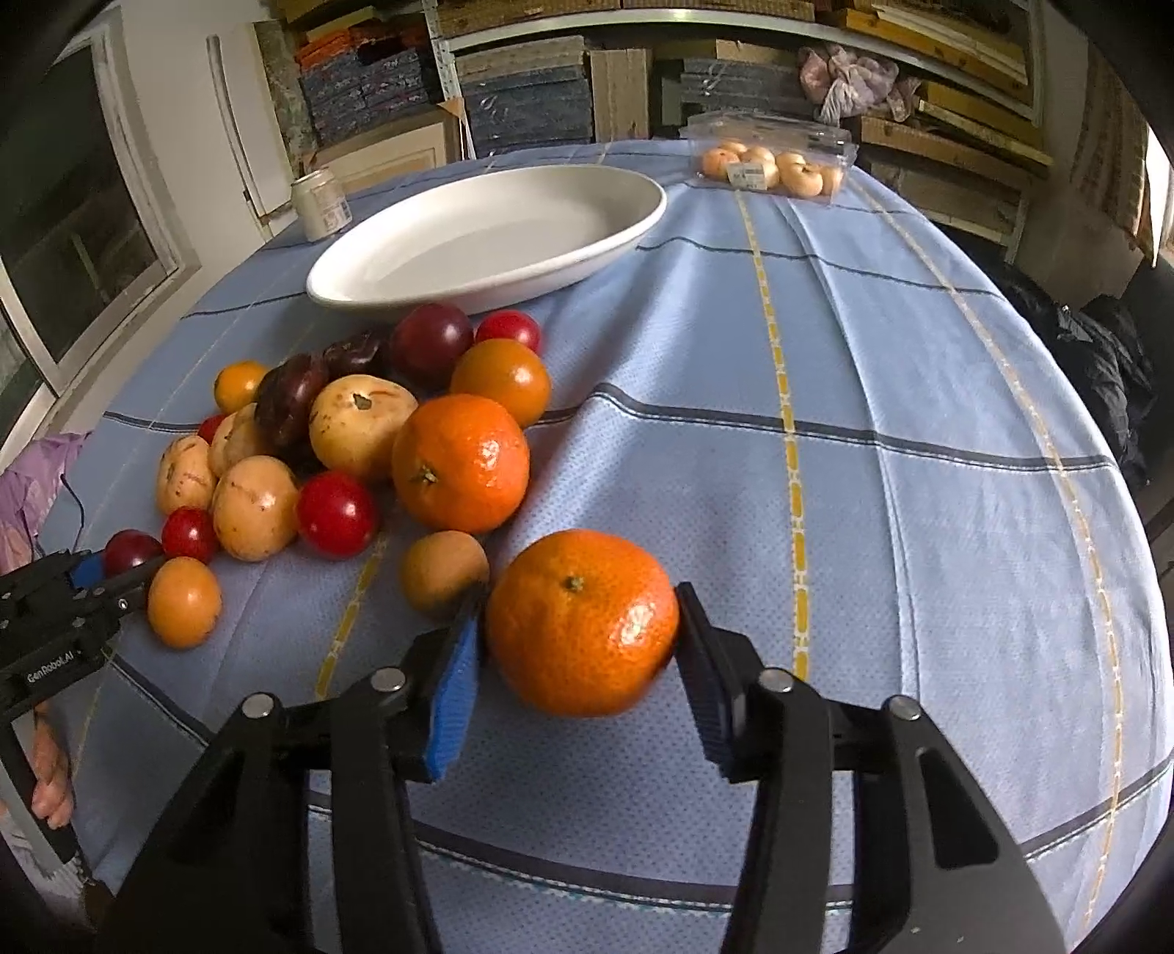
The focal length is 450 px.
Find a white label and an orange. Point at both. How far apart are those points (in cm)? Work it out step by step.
White label: at (743, 173), depth ≈ 34.8 cm
Orange: at (580, 617), depth ≈ 9.4 cm
Offset in the image plane ≈ 37.3 cm
Depth offset = 34.8 − 9.4 = 25.4 cm
Distance = √(offset in the image plane² + depth offset²) = √(37.3² + 25.4²) = 45.1 cm
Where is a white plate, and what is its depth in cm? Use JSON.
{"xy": [495, 240], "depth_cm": 30.5}
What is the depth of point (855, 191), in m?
0.363
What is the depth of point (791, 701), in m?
0.067
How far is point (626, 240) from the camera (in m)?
0.215
